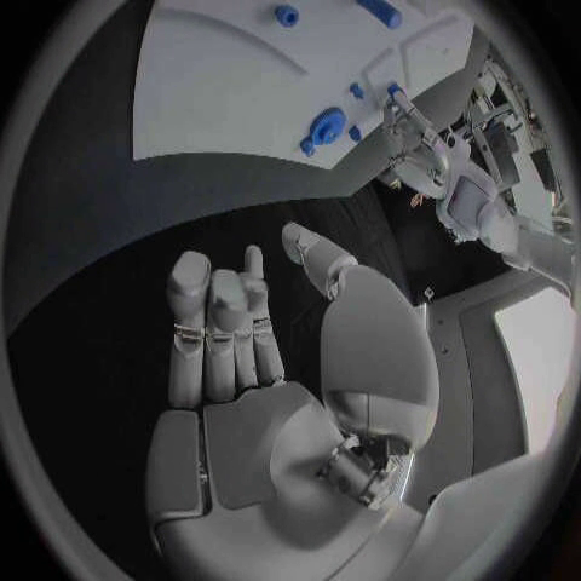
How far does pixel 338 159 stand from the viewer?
0.338 meters

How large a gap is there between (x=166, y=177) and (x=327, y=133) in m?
0.224

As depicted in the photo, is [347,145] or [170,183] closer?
[170,183]

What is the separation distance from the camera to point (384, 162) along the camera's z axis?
20.22 inches

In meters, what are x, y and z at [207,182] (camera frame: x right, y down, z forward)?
(-0.114, -0.126, 0.204)

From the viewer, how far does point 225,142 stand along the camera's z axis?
0.156 metres

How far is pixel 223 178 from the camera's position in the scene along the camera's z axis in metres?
0.218

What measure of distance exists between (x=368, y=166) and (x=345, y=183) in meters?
0.104

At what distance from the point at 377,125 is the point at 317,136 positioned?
6.97 inches

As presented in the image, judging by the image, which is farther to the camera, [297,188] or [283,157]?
[297,188]

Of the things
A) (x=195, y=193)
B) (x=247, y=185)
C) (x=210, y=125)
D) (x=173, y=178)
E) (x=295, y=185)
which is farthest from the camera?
(x=295, y=185)

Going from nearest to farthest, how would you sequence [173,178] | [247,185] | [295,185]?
[173,178]
[247,185]
[295,185]

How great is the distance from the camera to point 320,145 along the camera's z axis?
0.257m

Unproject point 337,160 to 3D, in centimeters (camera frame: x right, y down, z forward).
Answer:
(12.5, -25.2, 34.0)

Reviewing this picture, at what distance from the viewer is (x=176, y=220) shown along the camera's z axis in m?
0.231

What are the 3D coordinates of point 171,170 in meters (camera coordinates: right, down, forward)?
(-0.133, -0.112, 0.143)

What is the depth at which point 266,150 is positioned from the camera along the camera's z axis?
208 millimetres

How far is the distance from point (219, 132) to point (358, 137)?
0.244 m

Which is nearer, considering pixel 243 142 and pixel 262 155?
pixel 243 142

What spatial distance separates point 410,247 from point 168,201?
357.7 cm

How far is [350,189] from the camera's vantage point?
66.7 cm

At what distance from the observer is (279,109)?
14.7 cm

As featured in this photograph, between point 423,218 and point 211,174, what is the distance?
3230 mm
